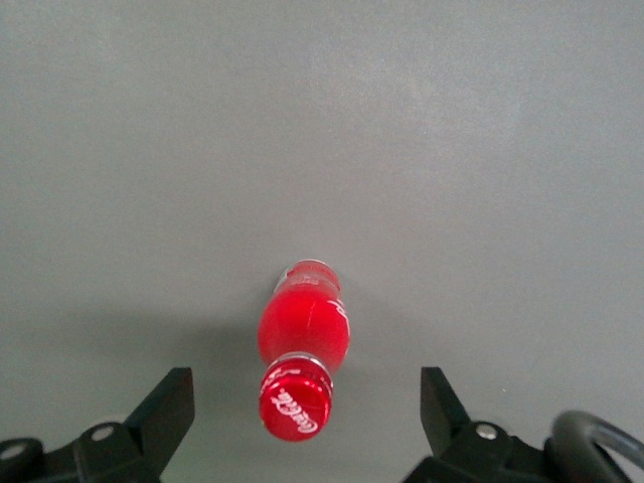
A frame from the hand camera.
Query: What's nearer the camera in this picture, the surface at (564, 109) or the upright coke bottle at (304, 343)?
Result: the upright coke bottle at (304, 343)
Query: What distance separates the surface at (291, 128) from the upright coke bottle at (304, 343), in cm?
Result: 19.3 cm
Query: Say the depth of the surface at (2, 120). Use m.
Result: 0.295 m
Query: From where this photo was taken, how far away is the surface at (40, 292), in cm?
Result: 31.1 cm
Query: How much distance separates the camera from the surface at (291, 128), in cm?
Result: 30.6 cm
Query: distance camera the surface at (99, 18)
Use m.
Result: 0.290 m
